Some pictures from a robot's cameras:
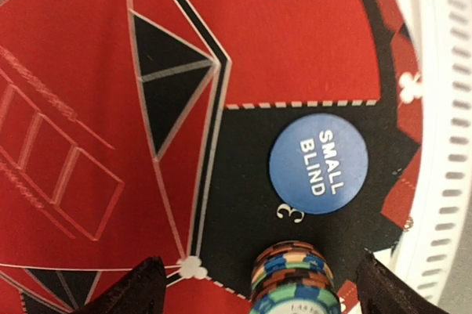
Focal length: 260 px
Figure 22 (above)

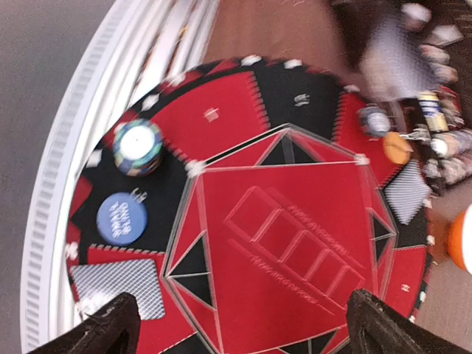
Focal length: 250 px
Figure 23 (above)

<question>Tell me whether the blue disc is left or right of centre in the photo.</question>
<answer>left</answer>
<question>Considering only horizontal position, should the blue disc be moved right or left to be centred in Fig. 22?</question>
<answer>left</answer>
